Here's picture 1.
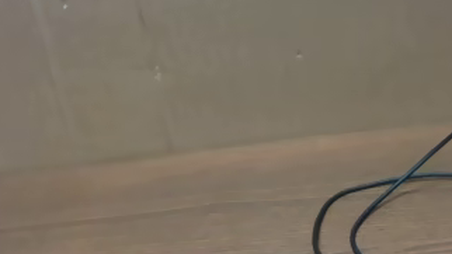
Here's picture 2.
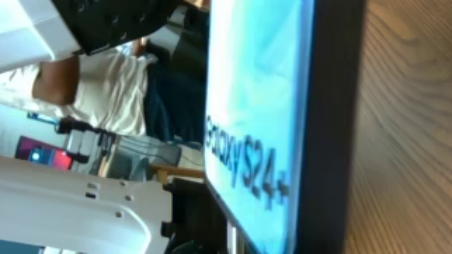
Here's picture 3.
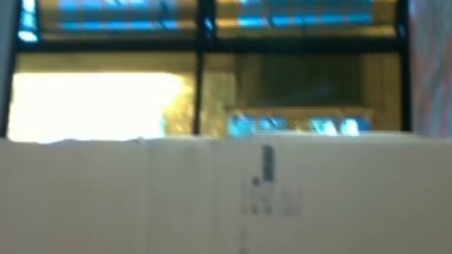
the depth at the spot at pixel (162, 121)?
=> 302.4 centimetres
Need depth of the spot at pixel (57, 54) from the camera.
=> 324.0 centimetres
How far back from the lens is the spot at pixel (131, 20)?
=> 316.2 centimetres
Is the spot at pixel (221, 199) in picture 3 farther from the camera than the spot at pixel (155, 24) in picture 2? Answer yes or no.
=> Yes
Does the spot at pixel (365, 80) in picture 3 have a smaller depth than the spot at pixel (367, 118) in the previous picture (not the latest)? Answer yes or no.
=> No
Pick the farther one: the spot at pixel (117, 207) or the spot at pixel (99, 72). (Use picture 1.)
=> The spot at pixel (99, 72)
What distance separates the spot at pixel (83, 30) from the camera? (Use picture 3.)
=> 323.3 centimetres
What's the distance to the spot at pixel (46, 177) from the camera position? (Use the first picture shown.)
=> 67.3 centimetres
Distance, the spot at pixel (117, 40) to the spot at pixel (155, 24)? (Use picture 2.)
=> 2.2 centimetres
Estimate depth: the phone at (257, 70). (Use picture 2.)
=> 7.4 centimetres
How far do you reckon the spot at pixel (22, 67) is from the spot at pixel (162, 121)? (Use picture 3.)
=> 108.0 centimetres
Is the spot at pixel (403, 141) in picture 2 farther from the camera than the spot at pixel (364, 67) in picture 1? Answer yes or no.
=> No
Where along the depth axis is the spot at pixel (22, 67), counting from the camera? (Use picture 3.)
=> 325.4 centimetres
